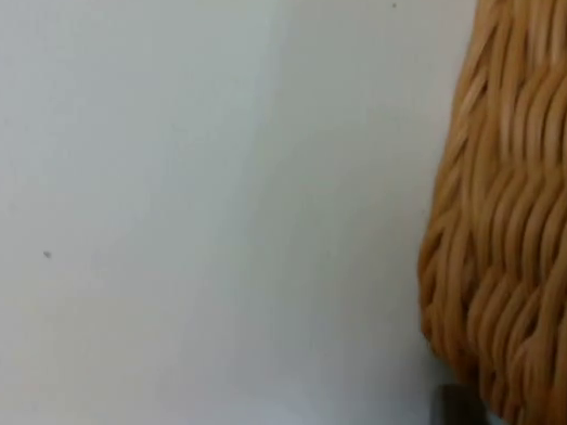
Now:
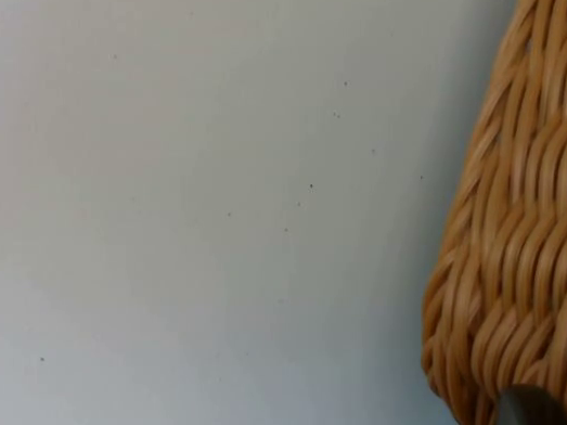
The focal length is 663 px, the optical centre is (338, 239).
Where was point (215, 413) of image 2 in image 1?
[336, 301]
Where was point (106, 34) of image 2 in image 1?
out of view
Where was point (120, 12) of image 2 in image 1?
out of view
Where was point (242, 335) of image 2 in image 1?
[359, 184]
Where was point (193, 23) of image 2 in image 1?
out of view
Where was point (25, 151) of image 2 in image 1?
out of view
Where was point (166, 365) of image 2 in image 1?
[257, 241]
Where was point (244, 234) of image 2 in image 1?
[344, 21]
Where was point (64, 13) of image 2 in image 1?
out of view
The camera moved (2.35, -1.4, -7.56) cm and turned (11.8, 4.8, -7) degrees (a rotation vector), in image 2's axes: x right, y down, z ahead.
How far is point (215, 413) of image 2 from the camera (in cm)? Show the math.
Same point in image 1: (336, 301)
Lens distortion: small
Corrected for the turn = (336, 301) rotated by (-11.8, -4.8, 7) degrees = (262, 440)
Shift in x = 262 - 215 = 47 px
Pixels from centre = 262 - 338 = -76 px
Depth = (focal length · move right - pixels from centre · move ahead) / shift = (663 · 2.35 - (-76) · (-7.56)) / 47 = (1558.05 - 574.56) / 47 = 983.49 / 47 = 20.9 cm
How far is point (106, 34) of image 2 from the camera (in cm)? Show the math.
Same point in image 1: out of view, so can't triangulate
Depth ≈ 17.9 cm
